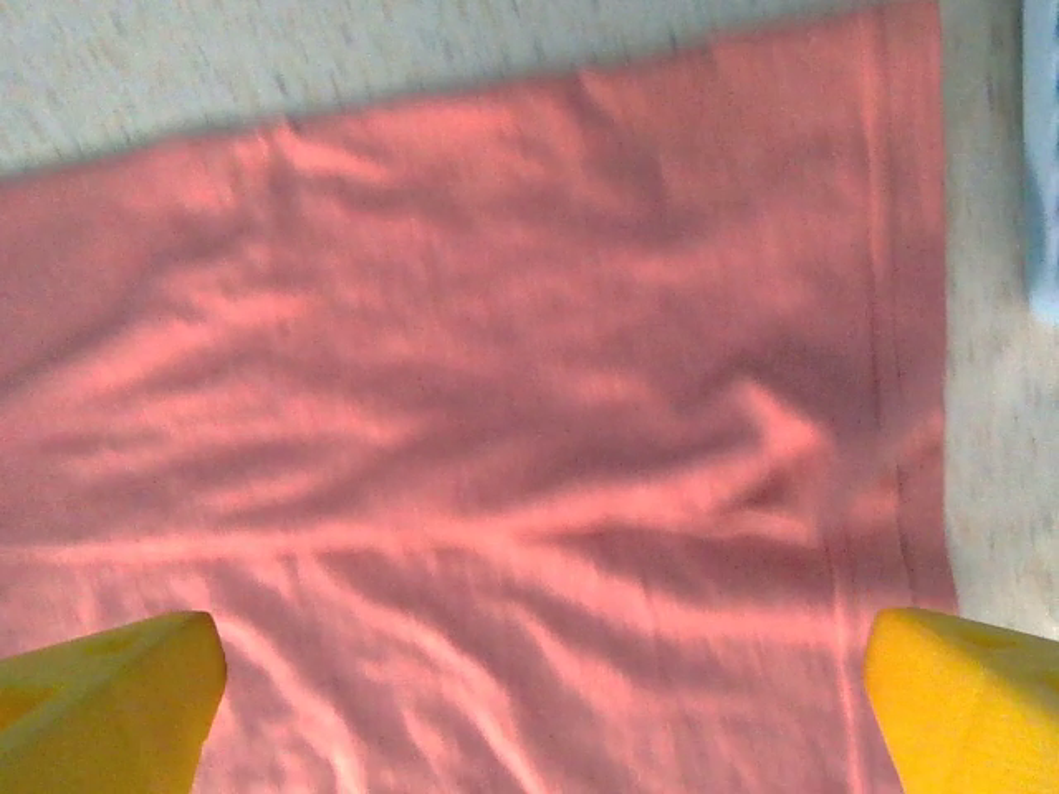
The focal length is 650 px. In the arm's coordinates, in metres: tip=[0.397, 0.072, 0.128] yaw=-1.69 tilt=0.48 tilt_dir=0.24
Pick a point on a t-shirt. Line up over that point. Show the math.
T-shirt: pixel (497, 381)
Where the gripper would land: (604, 509)
Error right in the image ≈ -0.034 m
Error up in the image ≈ 0.040 m
Image right, in the arm's axes = (cos(yaw), sin(yaw)) = (cos(-1.69), sin(-1.69)) = (-0.119, -0.993)
Image up, in the arm's axes = (-sin(yaw), cos(yaw)) = (0.993, -0.119)
Move = error right * image right + error up * image up = -0.034 * (-0.119, -0.993) + 0.040 * (0.993, -0.119) = (0.044, 0.029) m
Target = tip + move = (0.397, 0.072) + (0.044, 0.029) = (0.441, 0.101) m
Distance to move = sqrt(0.044^2 + 0.029^2) = 0.053 m
Lined up to begin with (within 0.02 m)? 0.053 >= 0.02, so no
